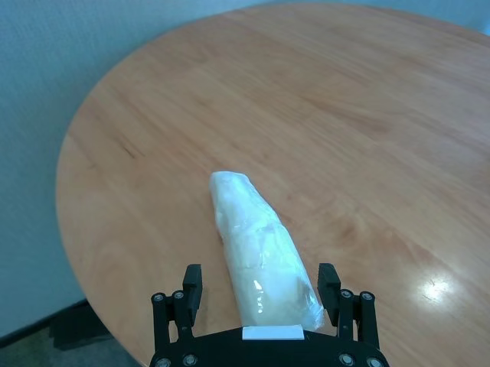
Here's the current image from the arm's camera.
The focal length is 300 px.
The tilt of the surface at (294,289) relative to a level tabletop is 15 deg.
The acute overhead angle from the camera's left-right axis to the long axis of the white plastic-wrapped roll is 75 deg.
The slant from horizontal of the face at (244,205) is 10 deg.
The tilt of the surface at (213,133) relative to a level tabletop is 0 deg.
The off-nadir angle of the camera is 39 deg.
